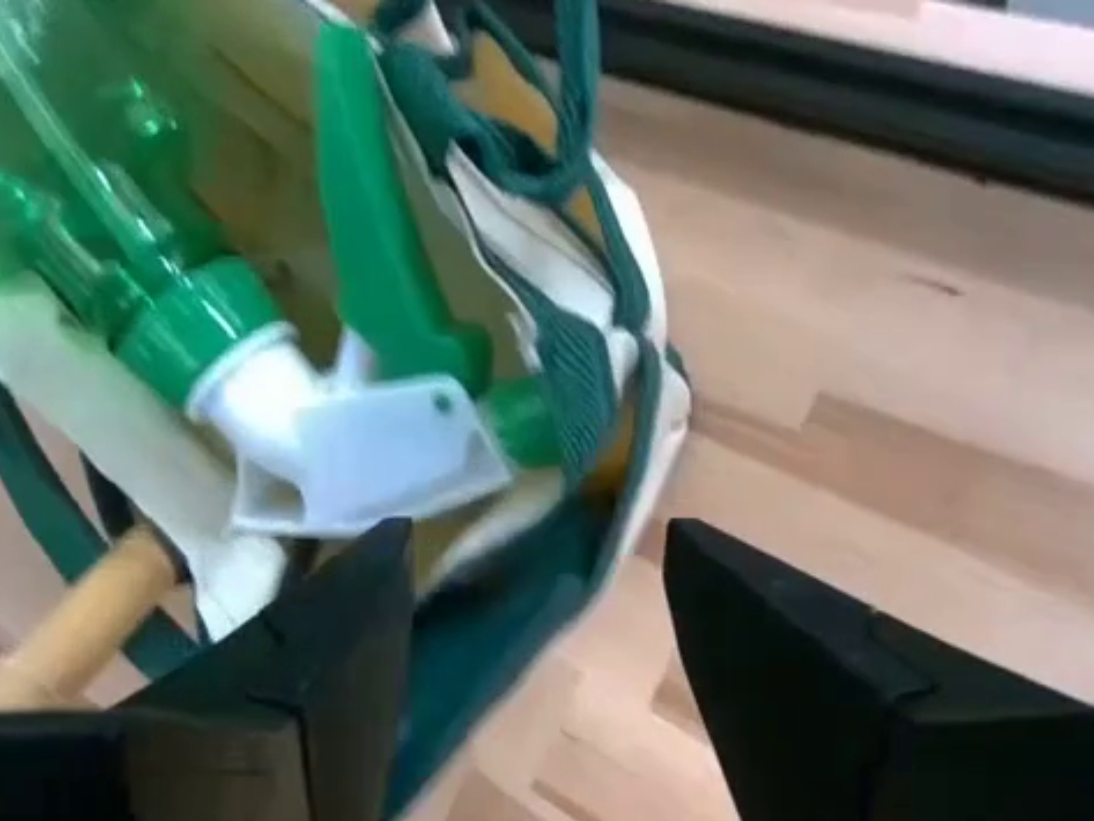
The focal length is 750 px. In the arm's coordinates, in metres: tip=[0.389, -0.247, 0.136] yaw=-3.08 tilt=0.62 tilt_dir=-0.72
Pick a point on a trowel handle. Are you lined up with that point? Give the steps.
Trowel handle: at (38, 678)
Going straight down, the gripper lands at: (721, 502)
Error right in the picture ≈ -0.114 m
Error up in the picture ≈ -0.032 m
Picture right, in the arm's axes = (cos(yaw), sin(yaw)) = (cos(-3.08), sin(-3.08)) = (-0.998, -0.062)
Picture up, in the arm's axes = (-sin(yaw), cos(yaw)) = (0.062, -0.998)
Move = error right × picture right + error up × picture up = -0.114 × (-0.998, -0.062) + (-0.032) × (0.062, -0.998) = (0.112, 0.039) m
Goal = tip + move = (0.389, -0.247) + (0.112, 0.039) = (0.501, -0.208) m
Length of the move = √(0.112² + 0.039²) = 0.119 m
Lined up (within 0.02 m)? 0.119 ≥ 0.02, so no
